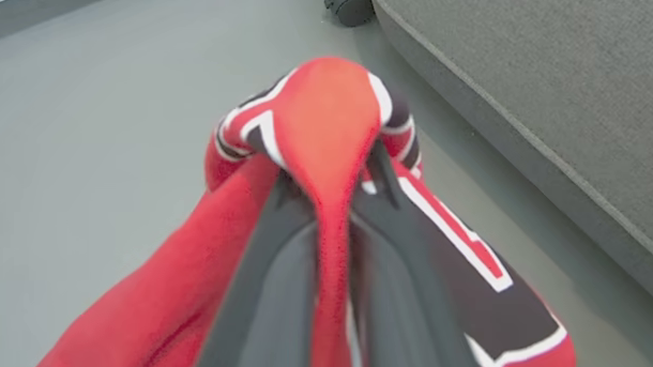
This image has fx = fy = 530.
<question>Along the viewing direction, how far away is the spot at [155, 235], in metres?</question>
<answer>approximately 0.463m</answer>
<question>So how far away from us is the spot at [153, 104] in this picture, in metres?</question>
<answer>approximately 0.529m</answer>
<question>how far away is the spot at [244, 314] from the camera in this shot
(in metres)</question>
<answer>approximately 0.066m</answer>
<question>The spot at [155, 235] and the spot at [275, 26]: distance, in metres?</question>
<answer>approximately 0.282m</answer>
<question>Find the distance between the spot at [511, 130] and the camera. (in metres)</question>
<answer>approximately 0.427m</answer>
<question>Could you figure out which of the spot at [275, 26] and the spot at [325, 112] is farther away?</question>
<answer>the spot at [275, 26]</answer>
